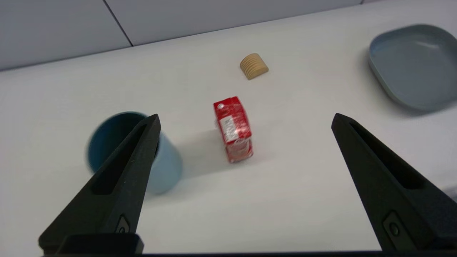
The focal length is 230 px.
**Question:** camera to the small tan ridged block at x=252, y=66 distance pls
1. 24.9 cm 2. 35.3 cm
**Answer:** 2

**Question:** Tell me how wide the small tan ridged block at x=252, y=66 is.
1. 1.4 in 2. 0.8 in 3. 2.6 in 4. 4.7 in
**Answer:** 1

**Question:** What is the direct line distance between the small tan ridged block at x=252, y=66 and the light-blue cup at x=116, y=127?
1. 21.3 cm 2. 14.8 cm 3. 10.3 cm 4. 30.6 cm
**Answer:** 1

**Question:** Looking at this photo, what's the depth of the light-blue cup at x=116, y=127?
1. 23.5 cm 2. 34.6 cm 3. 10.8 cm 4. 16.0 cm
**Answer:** 1

